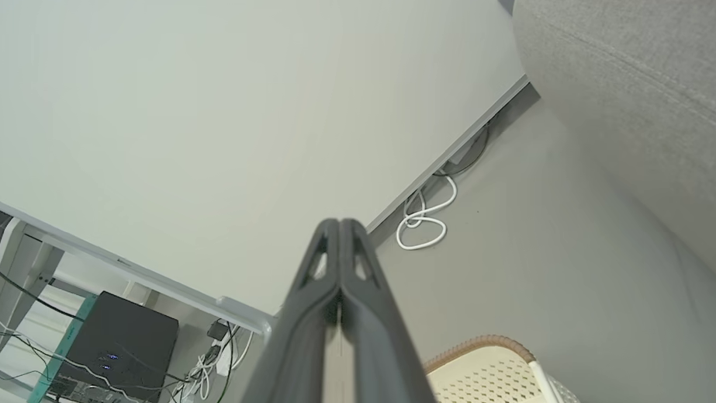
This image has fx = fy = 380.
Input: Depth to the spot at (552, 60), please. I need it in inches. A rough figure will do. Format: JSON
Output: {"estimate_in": 13}
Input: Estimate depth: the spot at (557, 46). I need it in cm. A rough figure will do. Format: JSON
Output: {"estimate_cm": 33}
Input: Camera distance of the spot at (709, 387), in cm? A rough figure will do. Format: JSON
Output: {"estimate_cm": 38}
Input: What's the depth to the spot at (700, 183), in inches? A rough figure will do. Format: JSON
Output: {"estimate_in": 8}
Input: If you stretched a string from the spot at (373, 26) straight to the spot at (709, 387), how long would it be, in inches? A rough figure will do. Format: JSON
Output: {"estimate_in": 26}
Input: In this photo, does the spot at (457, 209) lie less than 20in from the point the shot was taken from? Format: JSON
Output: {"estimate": false}
